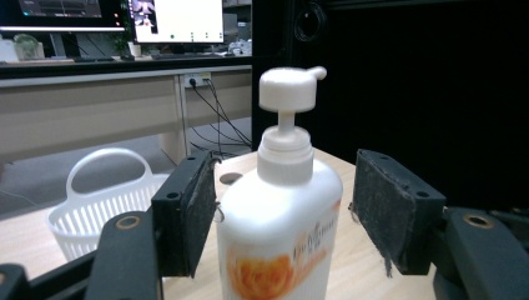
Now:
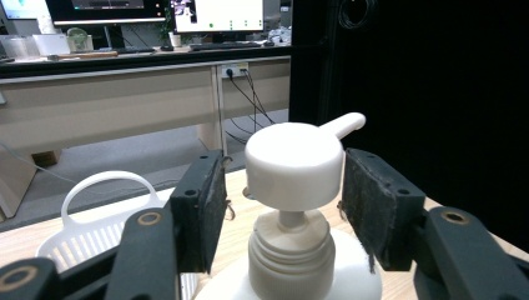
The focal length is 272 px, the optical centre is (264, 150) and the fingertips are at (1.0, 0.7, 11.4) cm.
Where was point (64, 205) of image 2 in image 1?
[68, 181]
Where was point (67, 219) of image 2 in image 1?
[70, 192]
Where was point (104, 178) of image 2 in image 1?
[102, 154]
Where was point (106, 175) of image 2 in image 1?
[103, 152]
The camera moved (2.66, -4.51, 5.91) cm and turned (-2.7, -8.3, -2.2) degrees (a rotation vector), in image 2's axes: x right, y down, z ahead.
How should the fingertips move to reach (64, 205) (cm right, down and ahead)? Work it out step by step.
Same point in image 1: (68, 181)
Lens distortion: small
Corrected for the turn = (68, 181) rotated by (2.7, 8.3, 2.2) degrees = (122, 160)
Shift in x = 122 - 64 = 58 px
Pixels from centre = 122 - 264 = -142 px
Depth = (focal length * move right - pixels from centre * move ahead) / shift = (272 * 2.66 - (-142) * 5.91) / 58 = (723.52 - (-839.22)) / 58 = 1562.74 / 58 = 26.9 cm
Right of the camera ≈ -20.1 cm
Down from the camera ≈ 5.5 cm
From the fingertips = (right, down, depth) - fingertips = (-20.1, 5.5, 26.9) - (1.0, 0.7, 11.4) = (-21.1, 4.8, 15.5) cm
Is that point where the fingertips would close? no
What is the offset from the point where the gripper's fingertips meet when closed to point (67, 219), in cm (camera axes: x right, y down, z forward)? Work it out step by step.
Same point in image 1: (70, 192)
Lens distortion: small
Corrected for the turn = (70, 192) rotated by (2.7, 8.3, 2.2) degrees = (124, 170)
Shift in x = 124 - 67 = 57 px
Pixels from centre = 124 - 264 = -140 px
Depth = (focal length * move right - pixels from centre * move ahead) / shift = (272 * 2.66 - (-140) * 5.91) / 57 = (723.52 - (-827.4)) / 57 = 1550.92 / 57 = 27.2 cm
Right of the camera ≈ -19.9 cm
Down from the camera ≈ 7.0 cm
From the fingertips = (right, down, depth) - fingertips = (-19.9, 7.0, 27.2) - (1.0, 0.7, 11.4) = (-20.9, 6.3, 15.8) cm
Is that point where the fingertips would close? no
